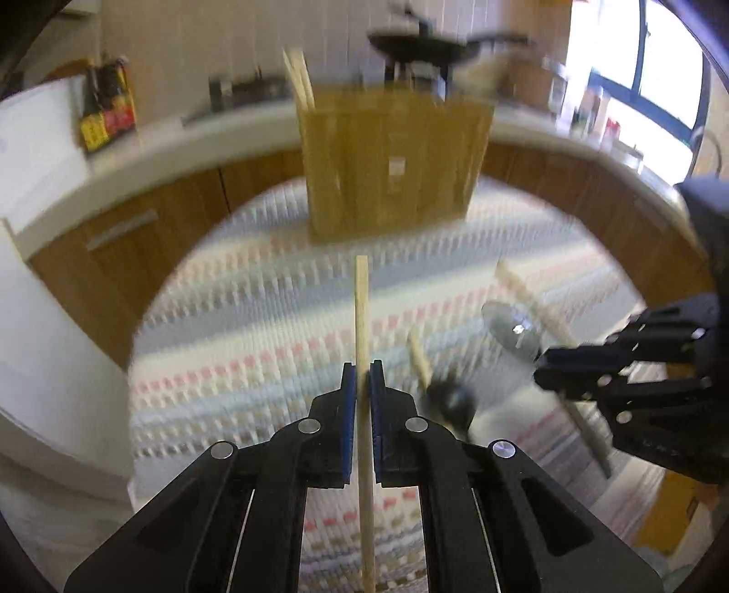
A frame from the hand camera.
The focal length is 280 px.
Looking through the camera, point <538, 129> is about 44 cm away.
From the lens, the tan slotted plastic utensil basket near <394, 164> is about 22 cm away.
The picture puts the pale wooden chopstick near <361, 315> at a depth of 14 cm.
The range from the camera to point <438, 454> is 7 cm.
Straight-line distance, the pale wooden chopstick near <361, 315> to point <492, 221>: 27 cm.
